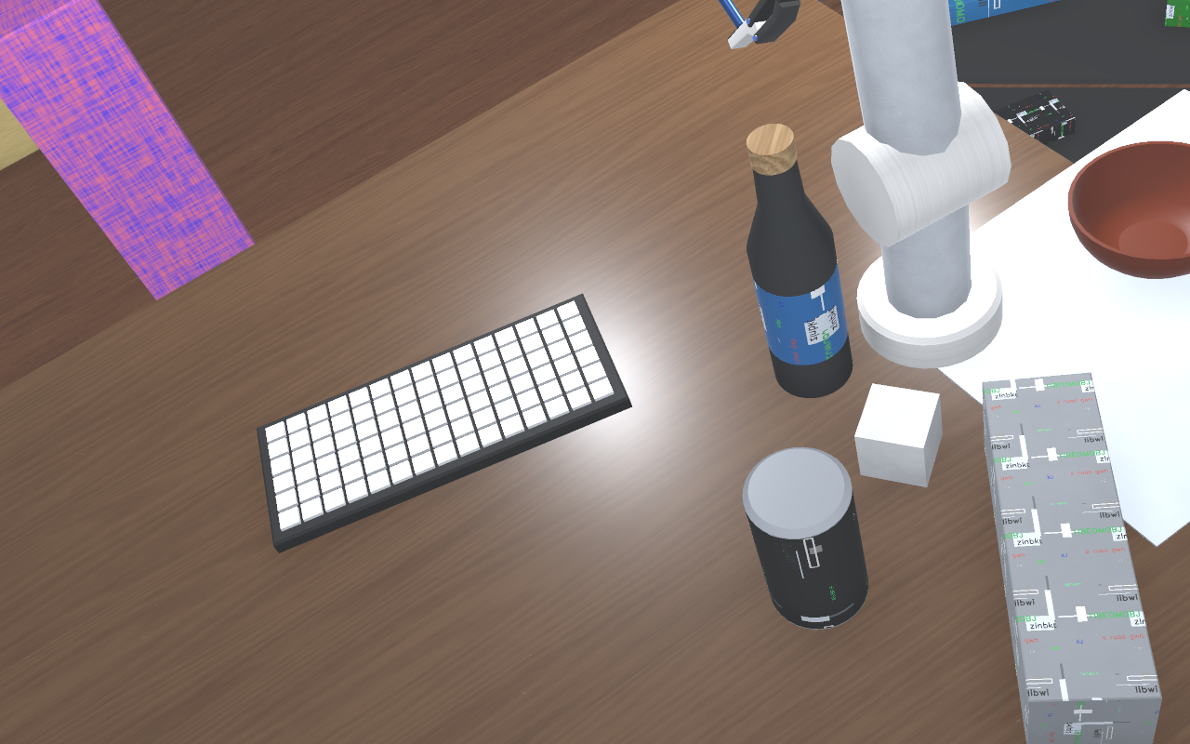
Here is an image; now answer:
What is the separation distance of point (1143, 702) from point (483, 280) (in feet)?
2.14

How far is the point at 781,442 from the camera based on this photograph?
915 millimetres

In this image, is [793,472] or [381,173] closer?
[793,472]

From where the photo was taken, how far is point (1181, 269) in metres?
0.88

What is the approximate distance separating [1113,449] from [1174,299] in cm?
14.4

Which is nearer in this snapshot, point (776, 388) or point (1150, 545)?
point (1150, 545)

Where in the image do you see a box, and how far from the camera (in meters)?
(1067, 566), 0.717 meters

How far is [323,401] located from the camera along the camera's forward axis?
1045 mm

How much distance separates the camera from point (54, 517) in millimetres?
1058

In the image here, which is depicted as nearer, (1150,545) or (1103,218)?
(1150,545)

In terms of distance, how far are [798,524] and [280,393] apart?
541mm

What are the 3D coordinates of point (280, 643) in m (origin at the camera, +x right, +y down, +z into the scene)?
(-0.234, 0.202, 0.915)

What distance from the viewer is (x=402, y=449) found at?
0.98m

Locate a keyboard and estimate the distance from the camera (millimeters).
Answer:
(437, 421), 992 millimeters

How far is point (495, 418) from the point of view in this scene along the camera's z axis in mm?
983

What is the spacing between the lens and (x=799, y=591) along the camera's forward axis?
0.77 m

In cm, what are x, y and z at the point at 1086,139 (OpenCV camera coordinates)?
(84.1, -39.7, 210.5)

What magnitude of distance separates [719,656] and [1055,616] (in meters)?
0.22

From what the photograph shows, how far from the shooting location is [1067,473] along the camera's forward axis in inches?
29.75
